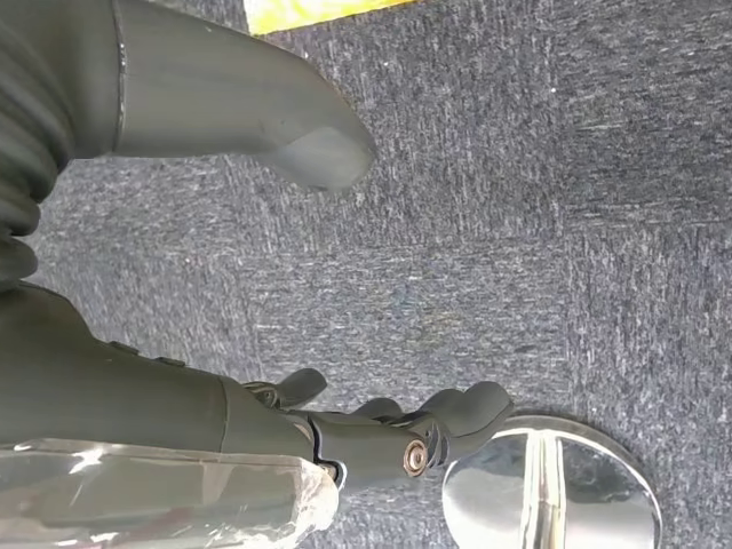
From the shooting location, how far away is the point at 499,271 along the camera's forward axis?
0.657 meters

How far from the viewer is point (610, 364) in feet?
2.109

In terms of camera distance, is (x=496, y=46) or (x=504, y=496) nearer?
(x=496, y=46)

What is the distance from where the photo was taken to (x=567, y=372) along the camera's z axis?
0.667 m

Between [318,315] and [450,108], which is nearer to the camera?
[450,108]

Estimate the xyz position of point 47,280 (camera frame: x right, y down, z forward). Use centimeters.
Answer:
(-62.4, 1.3, 97.0)

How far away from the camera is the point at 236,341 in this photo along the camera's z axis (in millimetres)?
854

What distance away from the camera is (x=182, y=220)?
2.667 ft

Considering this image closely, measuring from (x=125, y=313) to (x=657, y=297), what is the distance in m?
0.873

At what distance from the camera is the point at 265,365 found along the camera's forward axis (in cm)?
84.8

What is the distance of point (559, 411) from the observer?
27.07 inches

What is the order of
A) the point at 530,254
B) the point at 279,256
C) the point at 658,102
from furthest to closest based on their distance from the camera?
the point at 279,256
the point at 530,254
the point at 658,102

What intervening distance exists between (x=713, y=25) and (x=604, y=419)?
0.488 meters

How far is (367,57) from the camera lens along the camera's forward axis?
631 mm

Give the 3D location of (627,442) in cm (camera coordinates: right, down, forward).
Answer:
(36.2, 23.2, 66.7)

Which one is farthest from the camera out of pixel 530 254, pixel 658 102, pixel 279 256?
pixel 279 256

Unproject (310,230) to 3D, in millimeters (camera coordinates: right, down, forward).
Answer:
(-82, -65, 737)

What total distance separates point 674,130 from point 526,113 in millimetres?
161

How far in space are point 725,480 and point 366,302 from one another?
54.3 cm

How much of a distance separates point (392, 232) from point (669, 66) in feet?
1.229

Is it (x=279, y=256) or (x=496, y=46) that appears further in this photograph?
(x=279, y=256)

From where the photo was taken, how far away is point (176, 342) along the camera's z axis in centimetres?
90.3

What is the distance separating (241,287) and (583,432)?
0.560 metres
